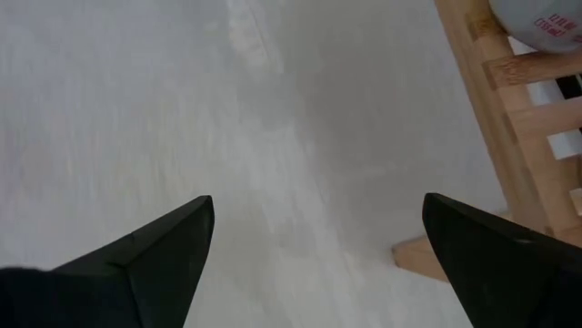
Question: 12 centimetres forward along the gripper axis — would that still leave it short of the silver can?
Answer: no

Question: Should the TCP slide left or right to align with the silver can?
Answer: right

Question: Looking at the wrist feed, should the fingers be moved up or down to point at the silver can?
Answer: up

